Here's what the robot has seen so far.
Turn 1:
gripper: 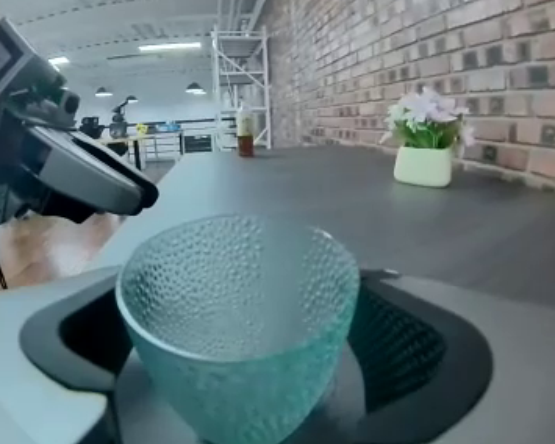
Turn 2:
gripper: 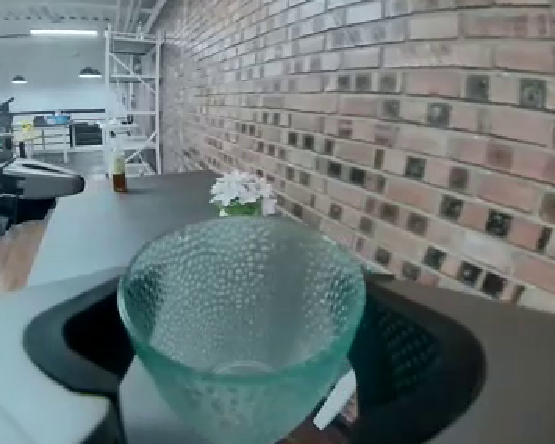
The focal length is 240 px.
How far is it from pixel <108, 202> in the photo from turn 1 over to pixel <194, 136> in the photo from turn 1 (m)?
4.57
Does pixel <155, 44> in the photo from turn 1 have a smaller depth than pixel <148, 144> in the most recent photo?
No
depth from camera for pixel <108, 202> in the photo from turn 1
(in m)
0.14
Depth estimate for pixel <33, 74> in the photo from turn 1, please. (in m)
0.10
